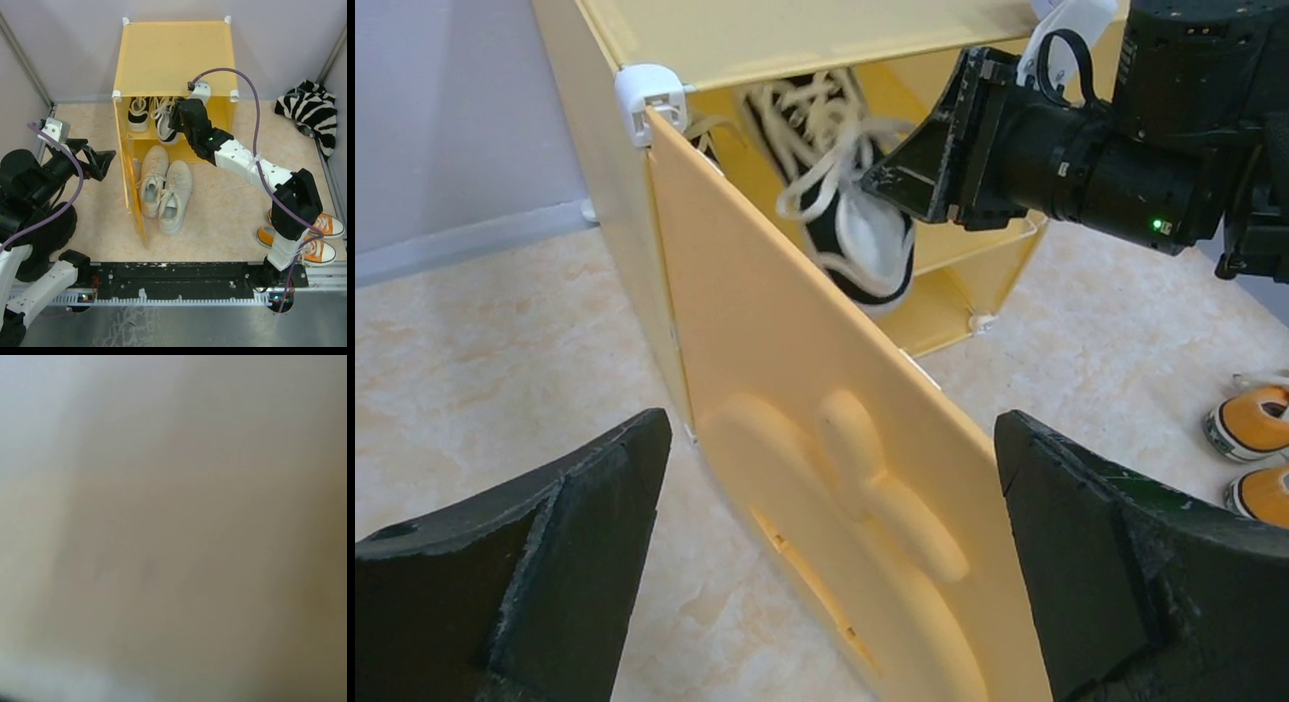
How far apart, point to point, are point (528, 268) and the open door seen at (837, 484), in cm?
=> 52.3 centimetres.
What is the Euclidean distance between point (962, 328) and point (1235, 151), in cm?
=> 41.5 centimetres.
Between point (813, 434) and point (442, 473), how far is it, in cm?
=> 40.4 centimetres.
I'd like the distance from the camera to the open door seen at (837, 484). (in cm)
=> 27.6 centimetres.
